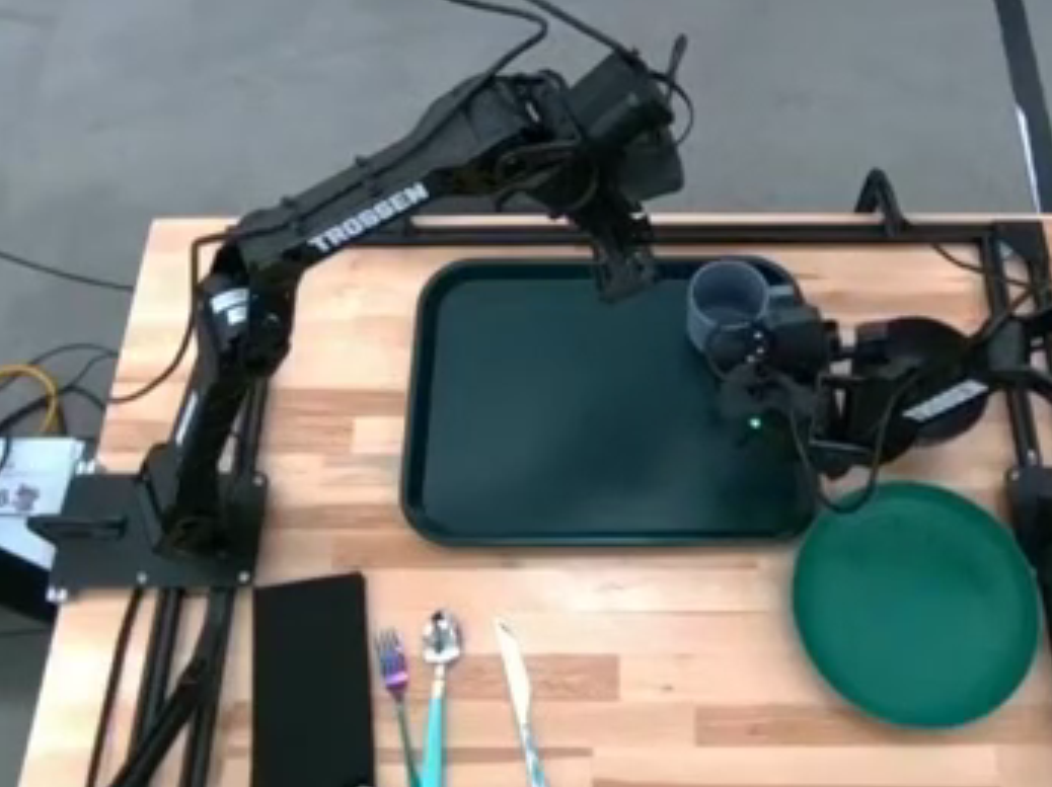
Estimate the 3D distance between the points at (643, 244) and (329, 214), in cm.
26.1
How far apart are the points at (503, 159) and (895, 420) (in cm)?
42.0
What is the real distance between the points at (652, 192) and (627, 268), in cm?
6.6
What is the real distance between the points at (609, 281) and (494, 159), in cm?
17.8
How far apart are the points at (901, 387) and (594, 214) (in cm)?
30.6
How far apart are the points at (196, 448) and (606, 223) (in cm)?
41.0
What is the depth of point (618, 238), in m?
0.838
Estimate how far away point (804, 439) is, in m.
0.935
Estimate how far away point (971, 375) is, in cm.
75.7
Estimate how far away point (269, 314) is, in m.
0.712
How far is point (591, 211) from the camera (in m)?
0.805
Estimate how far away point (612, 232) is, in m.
0.833
